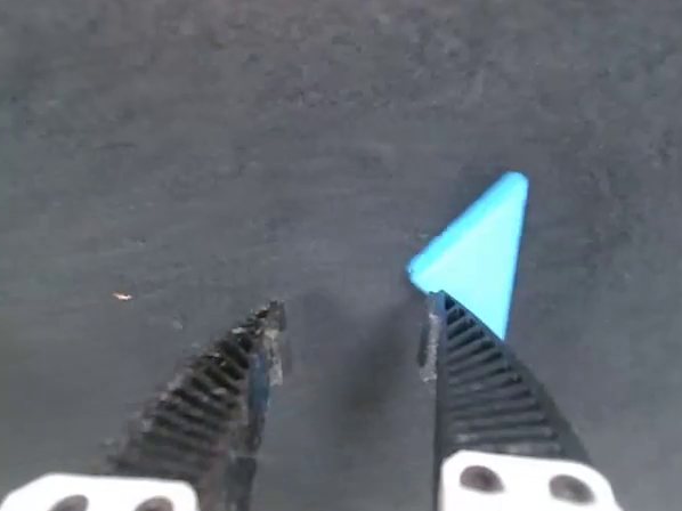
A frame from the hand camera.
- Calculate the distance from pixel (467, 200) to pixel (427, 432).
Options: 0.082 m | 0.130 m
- 0.082 m
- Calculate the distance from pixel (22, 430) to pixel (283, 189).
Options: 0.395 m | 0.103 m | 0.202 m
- 0.103 m
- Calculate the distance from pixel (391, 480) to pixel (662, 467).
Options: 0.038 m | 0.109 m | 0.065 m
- 0.109 m
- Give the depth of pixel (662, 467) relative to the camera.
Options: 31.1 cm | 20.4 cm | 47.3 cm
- 20.4 cm
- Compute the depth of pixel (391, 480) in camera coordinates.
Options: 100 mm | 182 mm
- 182 mm
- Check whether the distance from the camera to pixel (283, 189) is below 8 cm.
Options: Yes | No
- No
